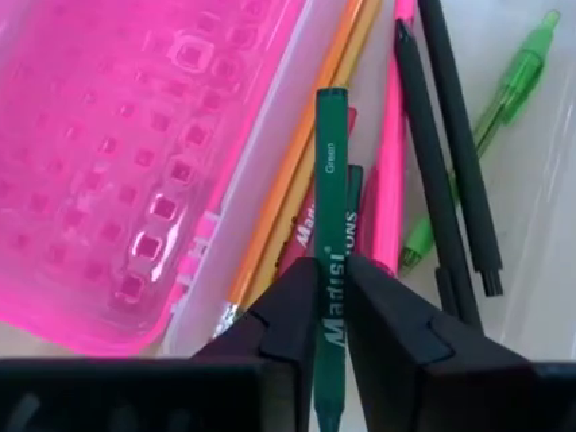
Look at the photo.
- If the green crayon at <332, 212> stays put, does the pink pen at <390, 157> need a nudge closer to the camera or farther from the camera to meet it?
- Closer
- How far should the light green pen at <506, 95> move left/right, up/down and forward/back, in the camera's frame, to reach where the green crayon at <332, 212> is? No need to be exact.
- Left by 8 cm, down by 5 cm, back by 8 cm
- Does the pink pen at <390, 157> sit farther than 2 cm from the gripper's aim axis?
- Yes
